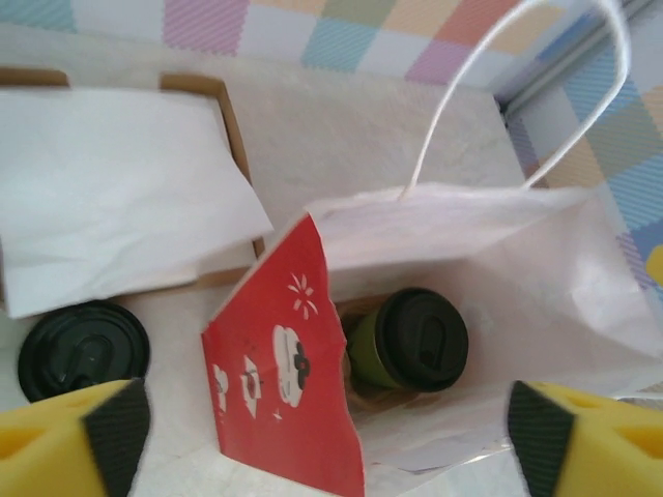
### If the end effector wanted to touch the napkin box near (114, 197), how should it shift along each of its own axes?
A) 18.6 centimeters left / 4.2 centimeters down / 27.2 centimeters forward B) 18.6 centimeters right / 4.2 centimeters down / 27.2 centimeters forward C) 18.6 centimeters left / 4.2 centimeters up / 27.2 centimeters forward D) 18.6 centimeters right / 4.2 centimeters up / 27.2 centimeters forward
A)

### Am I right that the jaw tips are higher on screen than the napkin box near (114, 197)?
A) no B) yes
A)

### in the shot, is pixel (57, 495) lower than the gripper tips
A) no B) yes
B)

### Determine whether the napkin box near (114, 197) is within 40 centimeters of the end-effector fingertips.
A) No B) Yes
B)

